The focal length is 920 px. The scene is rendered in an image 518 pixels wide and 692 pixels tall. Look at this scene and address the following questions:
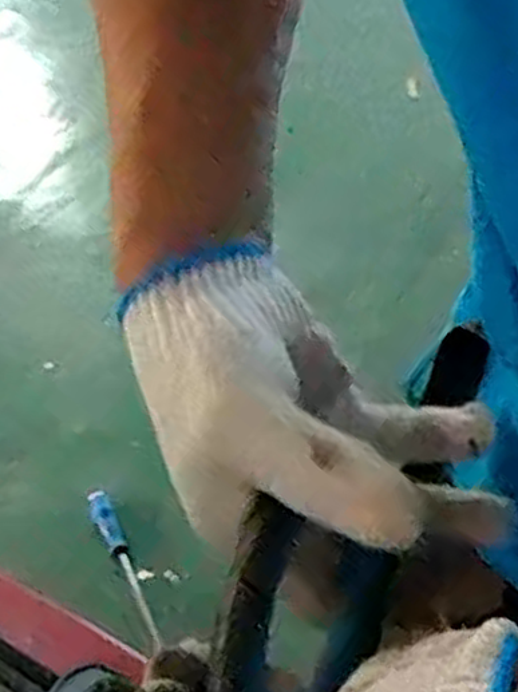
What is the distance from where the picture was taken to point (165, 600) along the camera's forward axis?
4.843ft

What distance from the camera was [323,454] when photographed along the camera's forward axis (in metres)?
0.279

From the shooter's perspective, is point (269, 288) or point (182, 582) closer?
point (269, 288)

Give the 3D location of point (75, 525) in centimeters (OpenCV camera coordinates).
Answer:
(-31.0, 30.4, 156.6)

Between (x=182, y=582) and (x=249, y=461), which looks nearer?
(x=249, y=461)

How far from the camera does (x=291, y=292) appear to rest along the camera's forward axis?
13.62 inches

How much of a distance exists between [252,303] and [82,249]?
2.200m

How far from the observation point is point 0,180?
2.532m

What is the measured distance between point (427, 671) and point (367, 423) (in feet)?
0.437

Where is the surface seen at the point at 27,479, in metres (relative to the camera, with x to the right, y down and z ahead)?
(-0.398, 0.231, 1.603)

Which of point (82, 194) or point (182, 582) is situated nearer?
point (182, 582)

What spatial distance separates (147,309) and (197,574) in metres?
1.251

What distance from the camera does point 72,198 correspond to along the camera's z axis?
96.05 inches

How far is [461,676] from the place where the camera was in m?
0.226

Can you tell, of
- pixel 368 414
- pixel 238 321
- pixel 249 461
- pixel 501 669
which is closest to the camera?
pixel 501 669

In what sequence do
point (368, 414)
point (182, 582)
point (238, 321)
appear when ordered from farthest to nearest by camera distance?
point (182, 582), point (368, 414), point (238, 321)

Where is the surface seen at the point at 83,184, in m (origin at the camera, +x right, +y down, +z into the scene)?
(-0.461, -0.425, 2.519)

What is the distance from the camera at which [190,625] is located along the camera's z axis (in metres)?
1.438

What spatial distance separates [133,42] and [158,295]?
11.4 cm

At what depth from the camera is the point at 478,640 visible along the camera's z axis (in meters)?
0.241

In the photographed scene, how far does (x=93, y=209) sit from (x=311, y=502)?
223.8 cm

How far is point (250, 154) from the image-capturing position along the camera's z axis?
38.0 centimetres

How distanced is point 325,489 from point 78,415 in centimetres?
153.7
